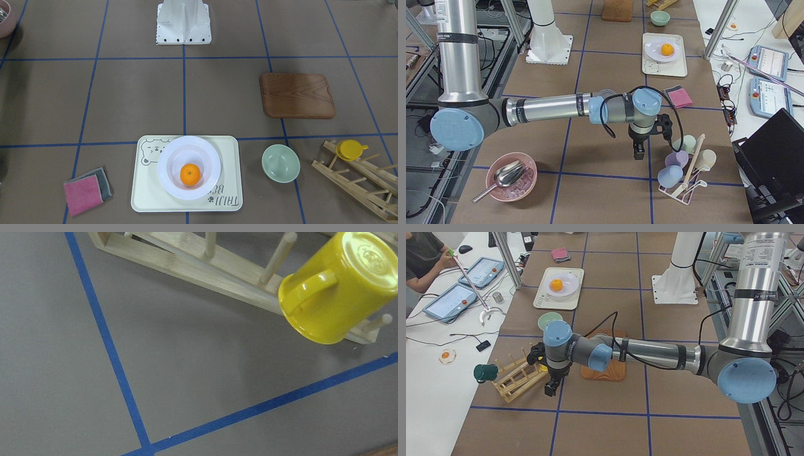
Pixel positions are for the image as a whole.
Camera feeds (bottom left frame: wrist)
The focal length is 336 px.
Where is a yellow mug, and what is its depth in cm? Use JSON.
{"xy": [336, 290], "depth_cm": 25.2}
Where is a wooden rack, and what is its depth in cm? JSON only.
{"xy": [173, 235], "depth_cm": 29.9}
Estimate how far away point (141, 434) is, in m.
0.36
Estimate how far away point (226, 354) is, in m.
0.36
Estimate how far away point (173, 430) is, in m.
0.36
